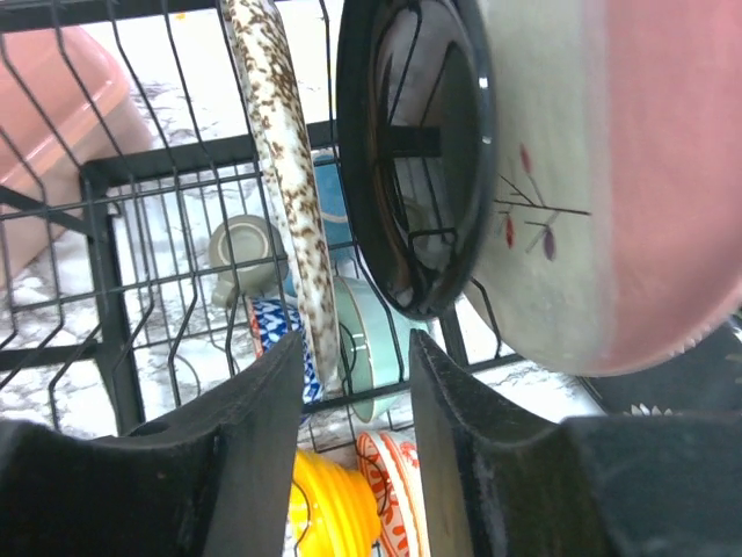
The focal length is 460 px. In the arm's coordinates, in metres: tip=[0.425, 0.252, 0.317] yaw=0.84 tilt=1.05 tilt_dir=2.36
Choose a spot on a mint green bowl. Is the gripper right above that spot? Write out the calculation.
Mint green bowl: at (366, 341)
Spot straight below the gripper: (343, 353)
Error right in the picture ≈ 0.016 m
Error up in the picture ≈ 0.008 m
Picture right, in the arm's axes = (cos(yaw), sin(yaw)) = (cos(0.84), sin(0.84)) = (0.667, 0.745)
Picture up, in the arm's axes = (-sin(yaw), cos(yaw)) = (-0.745, 0.667)
Move = error right × picture right + error up × picture up = 0.016 × (0.667, 0.745) + 0.008 × (-0.745, 0.667) = (0.005, 0.017) m
Goal = tip + move = (0.425, 0.252) + (0.005, 0.017) = (0.430, 0.269) m
Distance to move = √(0.005² + 0.017²) = 0.018 m
Lined up (within 0.02 m)? 0.018 < 0.02, so yes
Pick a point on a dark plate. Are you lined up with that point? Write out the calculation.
Dark plate: at (415, 92)
Spot straight below the gripper: (343, 353)
Error right in the picture ≈ 0.026 m
Error up in the picture ≈ 0.100 m
Picture right, in the arm's axes = (cos(yaw), sin(yaw)) = (cos(0.84), sin(0.84)) = (0.667, 0.745)
Picture up, in the arm's axes = (-sin(yaw), cos(yaw)) = (-0.745, 0.667)
Move = error right × picture right + error up × picture up = 0.026 × (0.667, 0.745) + 0.100 × (-0.745, 0.667) = (-0.057, 0.086) m
Goal = tip + move = (0.425, 0.252) + (-0.057, 0.086) = (0.368, 0.338) m
Distance to move = √((-0.057)² + 0.086²) = 0.103 m
Lined up (within 0.02 m)? 0.103 ≥ 0.02, so no
